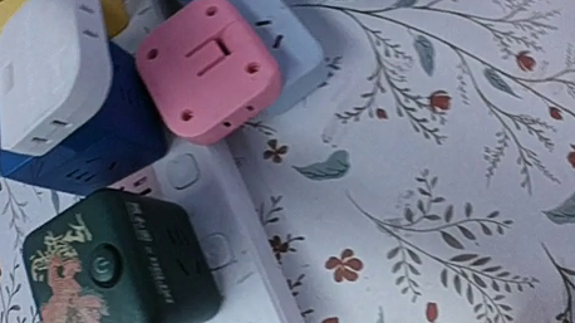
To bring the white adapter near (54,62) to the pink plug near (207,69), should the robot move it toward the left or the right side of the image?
Right.
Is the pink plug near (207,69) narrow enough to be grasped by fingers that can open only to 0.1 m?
Yes.
